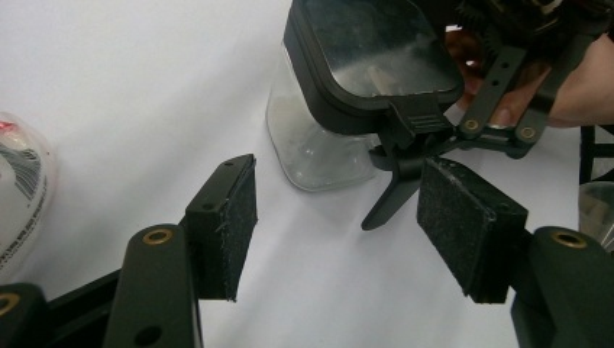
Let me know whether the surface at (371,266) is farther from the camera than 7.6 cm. Yes.
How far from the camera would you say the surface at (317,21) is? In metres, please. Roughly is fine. The depth is 0.14 m.
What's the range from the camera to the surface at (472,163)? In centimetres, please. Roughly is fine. The depth is 25 cm.
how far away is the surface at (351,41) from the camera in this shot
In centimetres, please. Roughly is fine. The camera is 14 cm from the surface at (351,41).
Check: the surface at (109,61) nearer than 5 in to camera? No.
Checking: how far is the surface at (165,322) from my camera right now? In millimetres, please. Roughly 48 mm.
